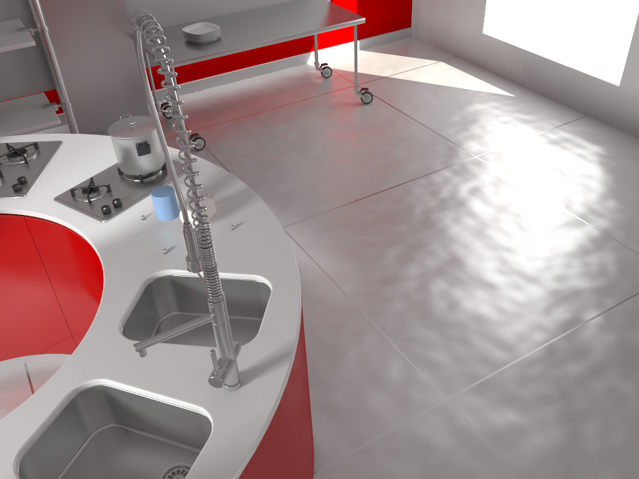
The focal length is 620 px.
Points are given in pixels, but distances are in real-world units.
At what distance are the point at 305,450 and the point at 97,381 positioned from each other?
72 centimetres

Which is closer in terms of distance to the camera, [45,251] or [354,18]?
[45,251]

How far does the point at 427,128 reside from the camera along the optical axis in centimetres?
462

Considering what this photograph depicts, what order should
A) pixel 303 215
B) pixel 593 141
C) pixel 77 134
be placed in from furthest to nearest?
pixel 593 141 > pixel 303 215 > pixel 77 134

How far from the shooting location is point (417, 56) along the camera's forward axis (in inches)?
228

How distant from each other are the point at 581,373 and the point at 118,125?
2.20 m

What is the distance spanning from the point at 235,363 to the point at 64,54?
3545 millimetres

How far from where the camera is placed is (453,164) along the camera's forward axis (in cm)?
418

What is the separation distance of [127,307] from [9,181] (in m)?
1.00

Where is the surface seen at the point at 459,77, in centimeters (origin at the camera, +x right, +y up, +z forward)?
(121, 140, 535)

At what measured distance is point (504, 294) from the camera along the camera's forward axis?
3128mm

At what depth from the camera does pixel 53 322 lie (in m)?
2.69

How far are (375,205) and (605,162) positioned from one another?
1.62 meters

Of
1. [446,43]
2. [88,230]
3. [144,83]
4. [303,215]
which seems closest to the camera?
[144,83]

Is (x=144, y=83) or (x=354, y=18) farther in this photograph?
(x=354, y=18)

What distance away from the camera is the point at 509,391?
2639mm

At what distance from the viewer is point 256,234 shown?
84.2 inches

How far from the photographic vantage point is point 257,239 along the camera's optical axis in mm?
2115

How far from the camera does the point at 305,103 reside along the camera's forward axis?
16.6 ft

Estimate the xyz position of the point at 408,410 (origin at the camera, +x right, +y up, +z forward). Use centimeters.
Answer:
(37, -71, 259)

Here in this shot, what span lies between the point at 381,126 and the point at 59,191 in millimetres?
2772

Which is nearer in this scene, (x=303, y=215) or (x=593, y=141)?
(x=303, y=215)

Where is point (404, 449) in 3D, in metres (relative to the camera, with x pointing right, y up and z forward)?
(0.34, -0.83, 2.44)
